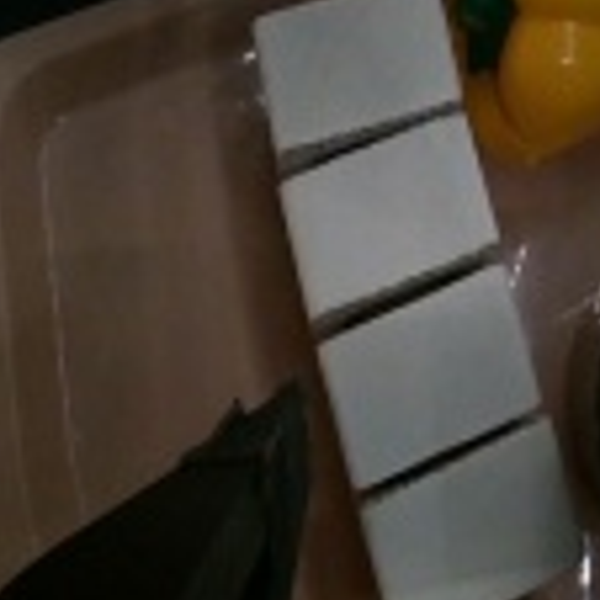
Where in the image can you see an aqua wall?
Not in this picture
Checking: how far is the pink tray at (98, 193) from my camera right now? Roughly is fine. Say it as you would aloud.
Twenty centimetres
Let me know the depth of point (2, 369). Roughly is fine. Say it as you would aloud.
Eighteen centimetres
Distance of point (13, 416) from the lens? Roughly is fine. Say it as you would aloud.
Eighteen centimetres
